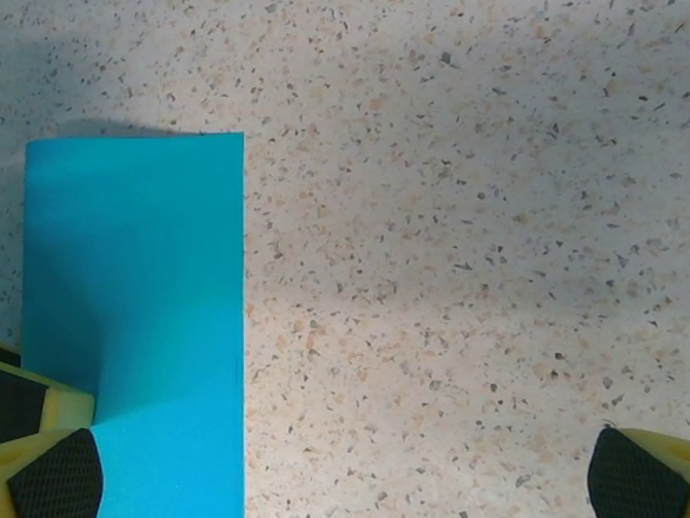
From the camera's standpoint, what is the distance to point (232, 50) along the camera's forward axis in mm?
207

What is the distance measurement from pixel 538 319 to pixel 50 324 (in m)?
0.197

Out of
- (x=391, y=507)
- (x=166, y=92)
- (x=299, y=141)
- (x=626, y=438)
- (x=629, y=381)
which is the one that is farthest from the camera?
(x=166, y=92)

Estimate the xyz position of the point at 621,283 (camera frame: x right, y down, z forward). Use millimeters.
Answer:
(79, 7, 155)

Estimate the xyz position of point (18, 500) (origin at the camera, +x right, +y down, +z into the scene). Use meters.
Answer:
(-0.044, 0.033, 0.072)

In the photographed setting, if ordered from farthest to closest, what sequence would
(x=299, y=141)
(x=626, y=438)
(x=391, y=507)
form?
(x=299, y=141) → (x=391, y=507) → (x=626, y=438)

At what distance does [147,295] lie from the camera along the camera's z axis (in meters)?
0.214

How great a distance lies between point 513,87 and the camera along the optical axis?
6.66 inches

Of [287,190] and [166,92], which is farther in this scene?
[166,92]

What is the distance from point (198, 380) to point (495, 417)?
0.108m

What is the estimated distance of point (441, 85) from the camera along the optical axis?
177mm

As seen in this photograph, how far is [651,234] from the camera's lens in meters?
0.153

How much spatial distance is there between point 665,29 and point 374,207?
0.099m

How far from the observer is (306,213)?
0.629 feet

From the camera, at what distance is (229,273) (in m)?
0.201

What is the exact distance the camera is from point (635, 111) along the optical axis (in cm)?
15.6

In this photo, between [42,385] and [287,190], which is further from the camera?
[287,190]

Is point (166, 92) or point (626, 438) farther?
point (166, 92)

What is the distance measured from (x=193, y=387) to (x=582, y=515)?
0.136 m

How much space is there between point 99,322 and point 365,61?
148 mm

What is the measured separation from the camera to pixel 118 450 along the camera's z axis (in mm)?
214

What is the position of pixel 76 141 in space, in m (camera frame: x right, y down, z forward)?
(-0.117, -0.051, 0.232)

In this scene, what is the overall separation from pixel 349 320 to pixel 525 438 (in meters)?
0.065
